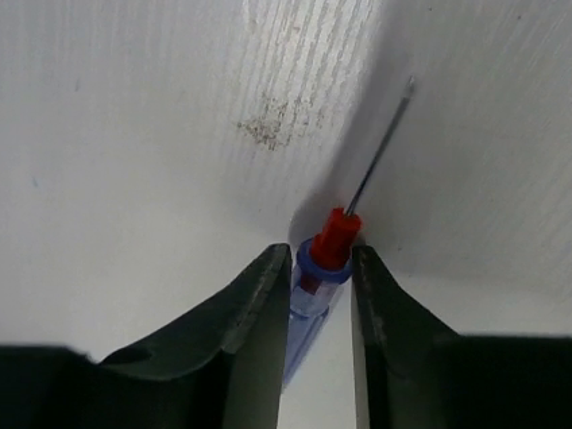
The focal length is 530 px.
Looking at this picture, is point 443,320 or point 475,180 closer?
point 475,180

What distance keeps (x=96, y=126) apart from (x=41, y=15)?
1.21 inches

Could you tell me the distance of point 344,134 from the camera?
12.6 centimetres

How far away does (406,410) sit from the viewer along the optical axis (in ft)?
0.16

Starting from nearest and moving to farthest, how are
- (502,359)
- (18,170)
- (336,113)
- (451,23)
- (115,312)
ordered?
(502,359), (451,23), (336,113), (18,170), (115,312)

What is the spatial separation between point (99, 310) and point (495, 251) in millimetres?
144

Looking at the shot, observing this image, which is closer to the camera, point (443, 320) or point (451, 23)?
point (451, 23)

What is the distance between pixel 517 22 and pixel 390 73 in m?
0.03

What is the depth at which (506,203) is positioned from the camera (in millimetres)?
121

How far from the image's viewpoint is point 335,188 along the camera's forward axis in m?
0.14

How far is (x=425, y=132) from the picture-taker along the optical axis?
11.8cm

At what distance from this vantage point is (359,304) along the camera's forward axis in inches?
4.02

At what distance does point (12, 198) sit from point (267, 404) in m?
0.12

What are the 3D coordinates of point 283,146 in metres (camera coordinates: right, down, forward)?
(0.000, -0.017, 0.134)

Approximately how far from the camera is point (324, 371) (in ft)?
0.59

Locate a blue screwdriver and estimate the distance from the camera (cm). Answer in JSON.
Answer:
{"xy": [313, 281], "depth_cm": 14.5}

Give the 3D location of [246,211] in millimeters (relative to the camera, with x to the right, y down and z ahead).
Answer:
(-11, -1, 150)

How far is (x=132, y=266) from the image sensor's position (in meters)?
0.18
